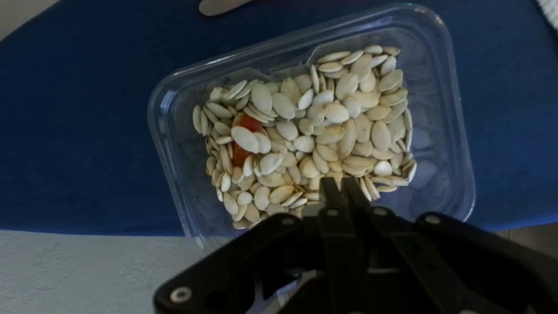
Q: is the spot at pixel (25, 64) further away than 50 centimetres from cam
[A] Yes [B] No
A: B
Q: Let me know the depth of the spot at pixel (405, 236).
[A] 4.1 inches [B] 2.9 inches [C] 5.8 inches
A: A
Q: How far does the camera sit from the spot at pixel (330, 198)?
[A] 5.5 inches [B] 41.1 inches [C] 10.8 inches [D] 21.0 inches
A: A
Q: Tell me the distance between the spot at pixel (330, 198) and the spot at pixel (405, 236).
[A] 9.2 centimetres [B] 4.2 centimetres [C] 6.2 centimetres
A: B
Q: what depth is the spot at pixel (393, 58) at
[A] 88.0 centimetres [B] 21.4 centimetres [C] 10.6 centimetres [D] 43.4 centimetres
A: B
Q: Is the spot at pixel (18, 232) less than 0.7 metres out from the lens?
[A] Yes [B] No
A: A
